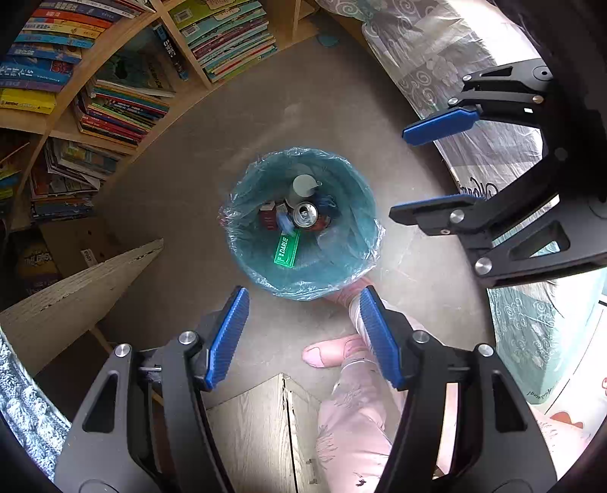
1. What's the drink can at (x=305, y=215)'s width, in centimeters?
roughly 5.4 centimeters
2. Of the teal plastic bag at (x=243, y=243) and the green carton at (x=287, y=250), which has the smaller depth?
The teal plastic bag, I think.
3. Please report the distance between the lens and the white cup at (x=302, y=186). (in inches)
Somewhere near 19.4 inches.
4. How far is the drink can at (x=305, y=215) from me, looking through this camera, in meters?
That's 0.482 meters.
